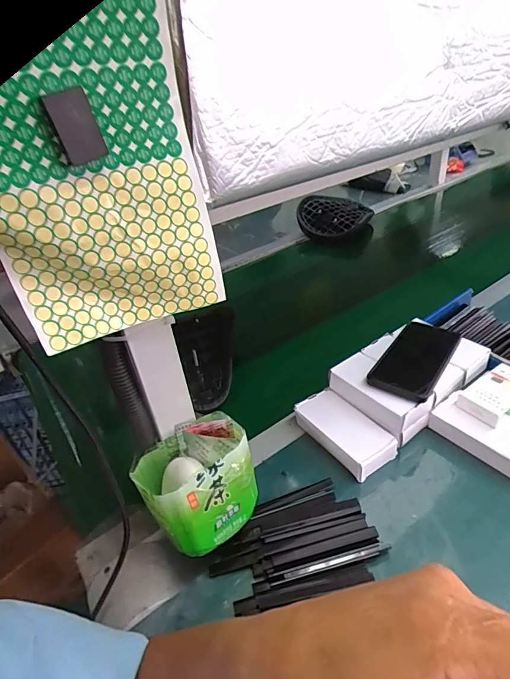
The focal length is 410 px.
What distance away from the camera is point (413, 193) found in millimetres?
1582

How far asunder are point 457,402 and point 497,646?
0.453 meters

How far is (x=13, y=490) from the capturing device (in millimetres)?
1166

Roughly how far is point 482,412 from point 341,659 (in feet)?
1.469

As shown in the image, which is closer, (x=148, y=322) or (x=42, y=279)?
(x=42, y=279)

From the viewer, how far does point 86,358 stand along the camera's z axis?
85.6cm

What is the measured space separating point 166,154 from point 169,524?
1.018 feet

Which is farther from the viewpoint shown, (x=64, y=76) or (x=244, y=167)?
(x=244, y=167)

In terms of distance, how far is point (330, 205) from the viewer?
126.1 cm

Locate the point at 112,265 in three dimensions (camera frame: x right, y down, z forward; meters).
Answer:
(-0.103, -0.054, 0.293)

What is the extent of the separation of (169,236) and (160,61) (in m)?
0.111

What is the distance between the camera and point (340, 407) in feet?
1.816

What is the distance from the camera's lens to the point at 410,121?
0.462 meters

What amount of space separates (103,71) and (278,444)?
1.478 ft

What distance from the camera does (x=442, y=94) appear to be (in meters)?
0.478

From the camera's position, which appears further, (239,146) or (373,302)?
(373,302)

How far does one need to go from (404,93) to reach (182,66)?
34.9cm

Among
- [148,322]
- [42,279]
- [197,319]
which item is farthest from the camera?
[197,319]

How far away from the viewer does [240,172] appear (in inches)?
14.01

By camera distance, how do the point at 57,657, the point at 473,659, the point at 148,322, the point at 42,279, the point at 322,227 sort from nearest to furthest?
the point at 473,659 < the point at 57,657 < the point at 42,279 < the point at 148,322 < the point at 322,227

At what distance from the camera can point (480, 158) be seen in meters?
1.948

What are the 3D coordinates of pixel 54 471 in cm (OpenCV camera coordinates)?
(-75.5, 49.6, 152.4)

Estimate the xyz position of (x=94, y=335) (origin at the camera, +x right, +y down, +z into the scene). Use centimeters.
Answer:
(-12.0, -0.3, 30.2)
